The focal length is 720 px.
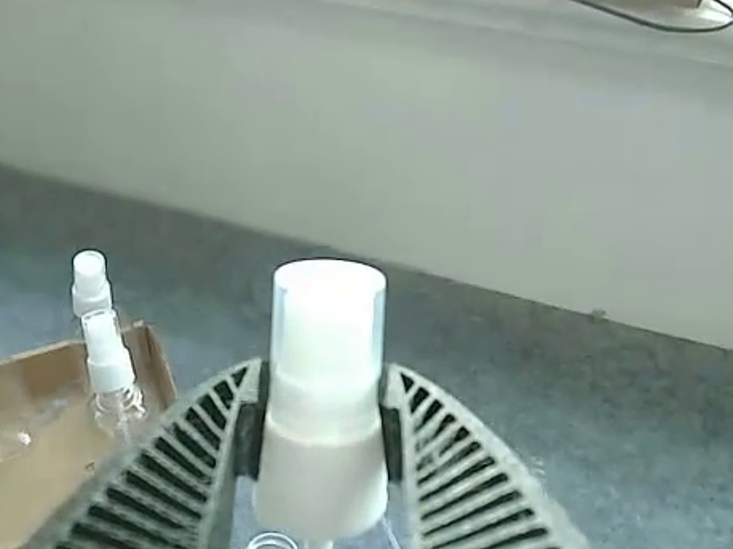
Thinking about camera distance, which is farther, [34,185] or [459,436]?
[34,185]

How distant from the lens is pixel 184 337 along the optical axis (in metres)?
0.570

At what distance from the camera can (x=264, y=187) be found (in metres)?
0.650

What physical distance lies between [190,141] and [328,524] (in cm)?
56.9

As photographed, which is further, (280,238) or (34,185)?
(34,185)

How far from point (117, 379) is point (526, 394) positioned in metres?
0.293

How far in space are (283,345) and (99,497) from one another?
40mm

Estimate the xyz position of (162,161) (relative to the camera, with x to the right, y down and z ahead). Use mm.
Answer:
(-194, -107, 677)

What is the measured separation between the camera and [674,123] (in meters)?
0.481

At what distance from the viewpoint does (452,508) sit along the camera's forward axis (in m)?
0.094

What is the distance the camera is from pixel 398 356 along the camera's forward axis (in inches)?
22.00

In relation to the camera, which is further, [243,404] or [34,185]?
[34,185]

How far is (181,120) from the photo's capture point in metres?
0.637

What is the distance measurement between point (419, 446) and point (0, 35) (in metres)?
0.692

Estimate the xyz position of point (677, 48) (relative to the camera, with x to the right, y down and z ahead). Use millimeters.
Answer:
(183, -133, 423)

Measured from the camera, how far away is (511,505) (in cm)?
9.3

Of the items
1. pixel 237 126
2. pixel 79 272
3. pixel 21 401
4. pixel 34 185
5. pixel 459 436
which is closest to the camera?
pixel 459 436

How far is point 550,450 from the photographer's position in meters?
0.496

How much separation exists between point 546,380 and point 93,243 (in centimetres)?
41.8

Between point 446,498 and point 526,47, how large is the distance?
44.2 cm

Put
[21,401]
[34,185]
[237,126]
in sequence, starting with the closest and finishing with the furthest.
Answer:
1. [21,401]
2. [237,126]
3. [34,185]

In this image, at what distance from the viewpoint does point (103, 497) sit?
0.296ft

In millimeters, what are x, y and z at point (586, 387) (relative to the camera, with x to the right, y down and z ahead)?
(163, 83, 539)
